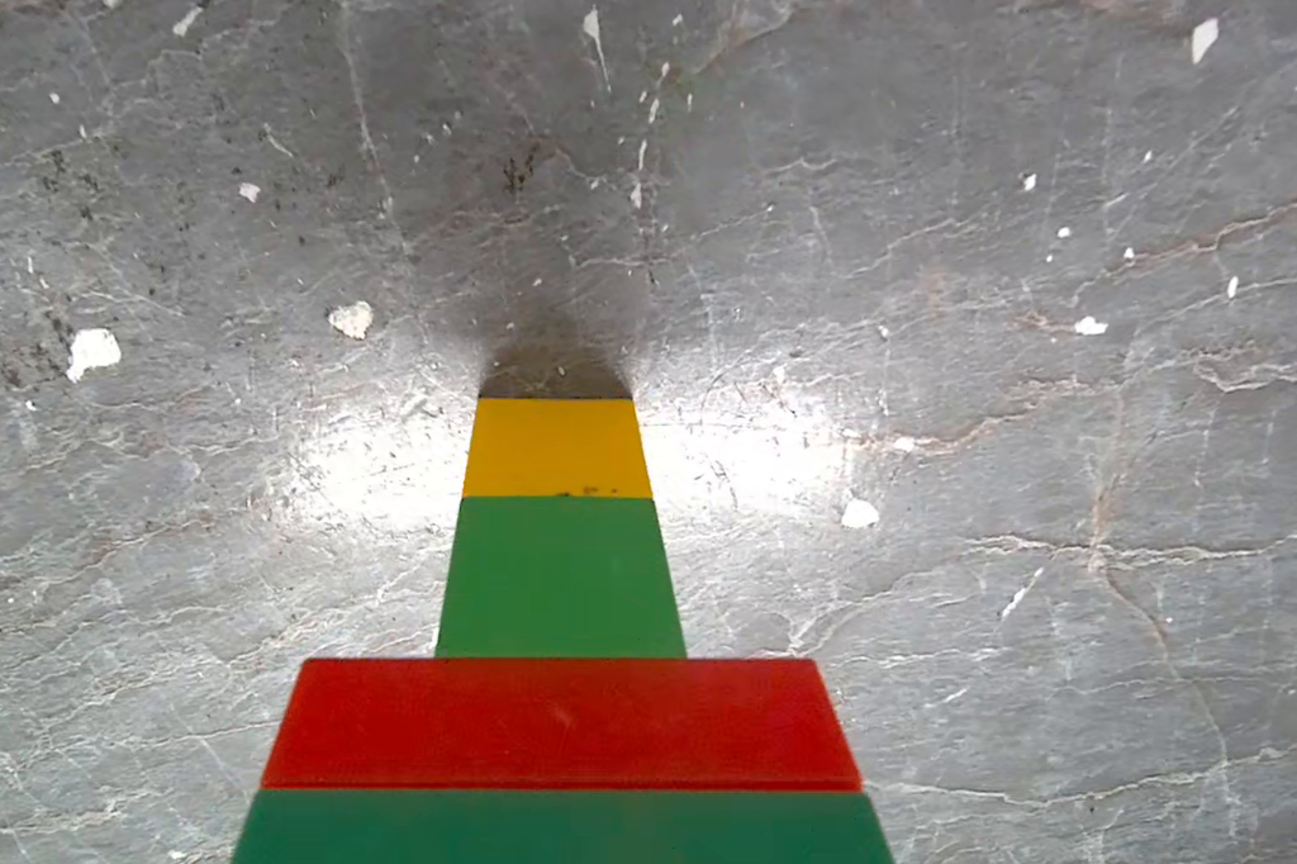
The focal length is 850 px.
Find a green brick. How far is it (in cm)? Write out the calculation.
Pixel: (557, 587)
Edge pixels: (447, 577), (669, 577)
Apparent size = 669 - 447 = 222 px
True size ≈ 3.3 cm
Depth = focal length · true size / apparent size = 850 · 3.3 / 222 = 12.6 cm
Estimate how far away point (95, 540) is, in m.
0.185
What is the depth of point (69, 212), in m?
0.154
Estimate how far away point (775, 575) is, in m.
0.194
